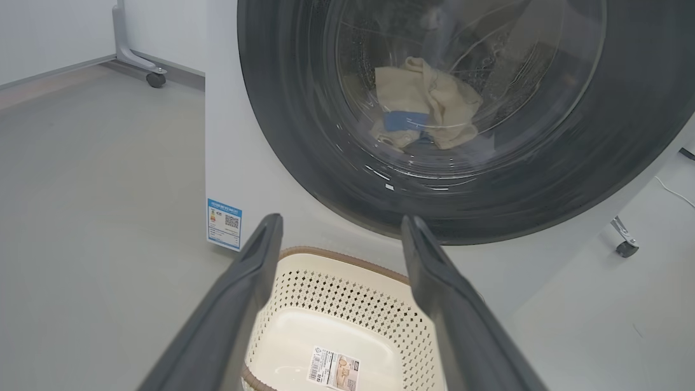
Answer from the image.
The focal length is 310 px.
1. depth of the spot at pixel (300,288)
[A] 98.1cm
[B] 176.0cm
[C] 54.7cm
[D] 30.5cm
[C]
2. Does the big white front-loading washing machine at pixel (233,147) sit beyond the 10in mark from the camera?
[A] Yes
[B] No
[A]
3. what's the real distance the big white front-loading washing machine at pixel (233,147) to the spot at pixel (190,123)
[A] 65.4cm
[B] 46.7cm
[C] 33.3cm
[A]
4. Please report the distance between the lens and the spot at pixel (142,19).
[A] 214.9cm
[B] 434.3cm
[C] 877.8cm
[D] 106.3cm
[D]
